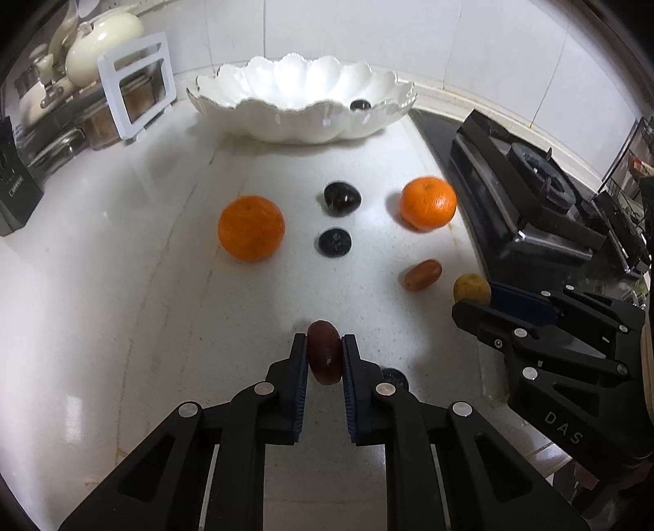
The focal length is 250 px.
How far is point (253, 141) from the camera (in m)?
0.252
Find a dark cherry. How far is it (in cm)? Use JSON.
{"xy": [342, 197], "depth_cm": 18.0}
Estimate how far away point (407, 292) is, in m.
0.165
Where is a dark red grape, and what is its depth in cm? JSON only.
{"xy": [325, 353], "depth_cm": 11.0}
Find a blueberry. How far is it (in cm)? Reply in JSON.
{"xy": [335, 242], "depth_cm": 16.7}
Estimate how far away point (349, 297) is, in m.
0.160
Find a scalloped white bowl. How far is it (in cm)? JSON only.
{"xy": [303, 119], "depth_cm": 18.4}
